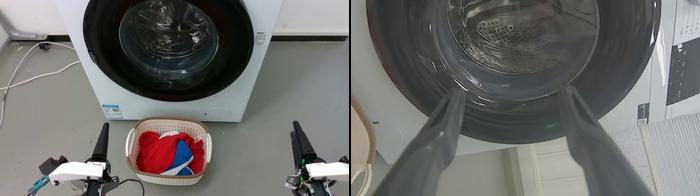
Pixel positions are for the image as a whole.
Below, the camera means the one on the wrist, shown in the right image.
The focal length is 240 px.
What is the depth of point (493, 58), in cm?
51.9
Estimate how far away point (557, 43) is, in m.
0.483
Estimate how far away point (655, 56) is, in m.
0.476
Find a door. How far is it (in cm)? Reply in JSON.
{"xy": [396, 6], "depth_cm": 39.1}
